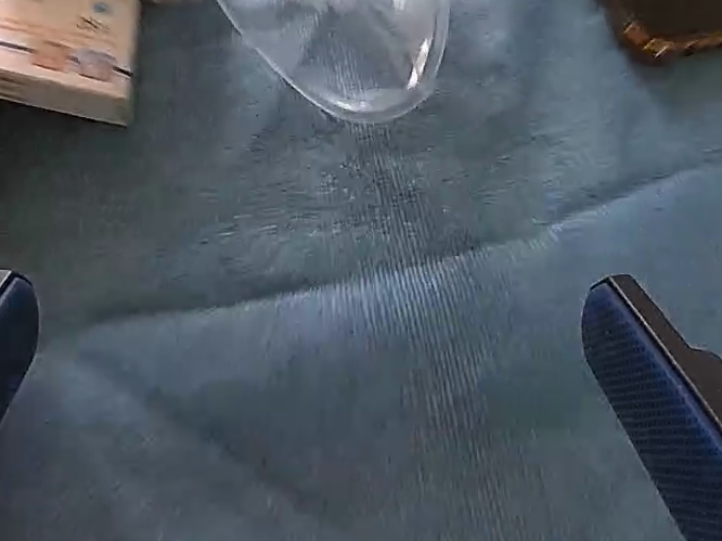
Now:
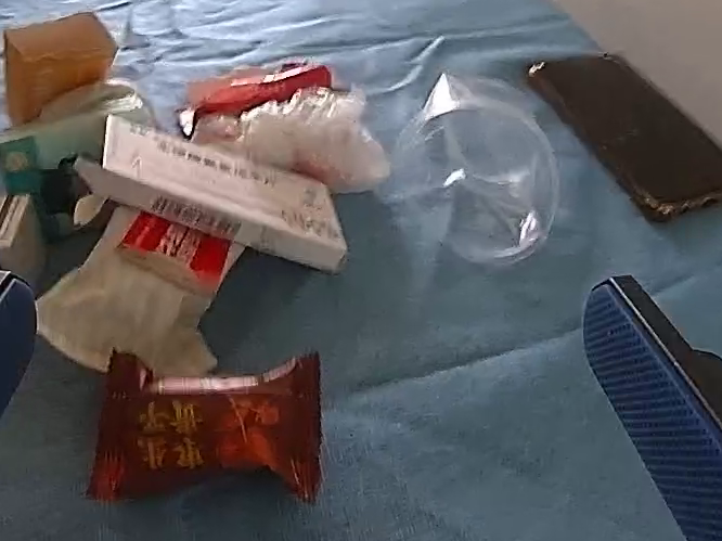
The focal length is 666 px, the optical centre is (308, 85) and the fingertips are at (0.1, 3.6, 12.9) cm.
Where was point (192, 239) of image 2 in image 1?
out of view
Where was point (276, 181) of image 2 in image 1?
out of view
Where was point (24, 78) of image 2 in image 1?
out of view
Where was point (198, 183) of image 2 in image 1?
out of view
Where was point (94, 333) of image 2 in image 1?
out of view
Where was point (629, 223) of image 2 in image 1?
[596, 65]
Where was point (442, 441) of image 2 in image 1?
[183, 434]
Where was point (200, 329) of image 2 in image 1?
out of view
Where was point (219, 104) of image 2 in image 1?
out of view
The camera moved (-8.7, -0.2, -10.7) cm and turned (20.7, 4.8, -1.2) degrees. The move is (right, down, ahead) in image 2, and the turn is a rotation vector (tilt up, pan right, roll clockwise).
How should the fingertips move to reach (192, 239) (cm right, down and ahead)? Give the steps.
In image 1: out of view, so can't triangulate
Depth: about 25.2 cm
Right of the camera: about -4.5 cm
Down from the camera: about 6.0 cm
From the fingertips = (right, down, depth) - fingertips = (-4.5, 6.0, 25.2) - (0.1, 3.6, 12.9) = (-4.6, 2.4, 12.3) cm
Would closing now pinch that exact spot? no
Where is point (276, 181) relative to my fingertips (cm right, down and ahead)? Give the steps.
In image 1: out of view, so can't triangulate
Depth: about 29.9 cm
Right of the camera = (x - centre x) * depth / focal length = (276 - 308) * 29.9 / 666 = -1.4 cm
Down from the camera = (y - centre y) * depth / focal length = (181 - 85) * 29.9 / 666 = 4.3 cm
From the fingertips = (right, down, depth) - fingertips = (-1.4, 4.3, 29.9) - (0.1, 3.6, 12.9) = (-1.5, 0.7, 17.0) cm
Would closing now pinch that exact spot? no
